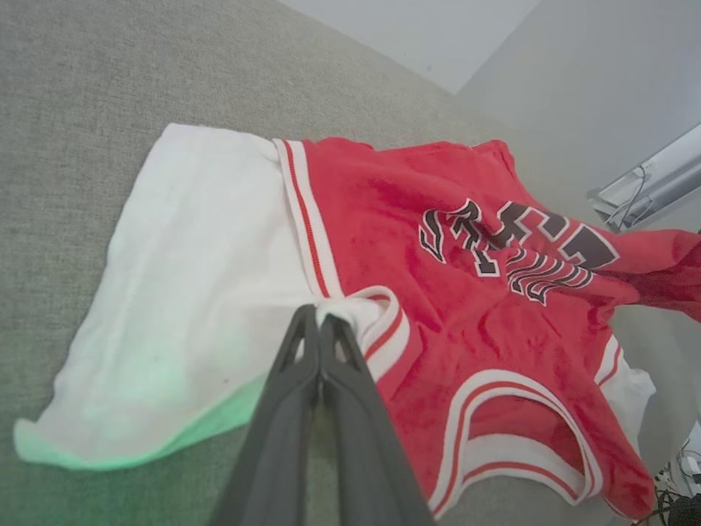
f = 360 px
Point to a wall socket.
I don't see a wall socket.
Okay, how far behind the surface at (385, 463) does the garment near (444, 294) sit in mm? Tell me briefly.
The garment near (444, 294) is farther from the camera than the surface at (385, 463) by 155 millimeters.
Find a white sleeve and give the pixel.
(199, 294)
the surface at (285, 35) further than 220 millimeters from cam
Yes
